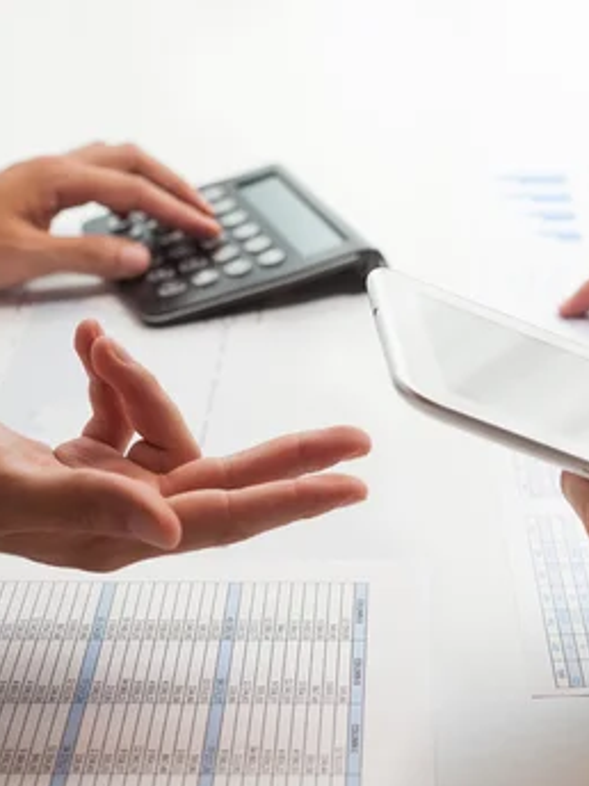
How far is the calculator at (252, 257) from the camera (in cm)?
93.7
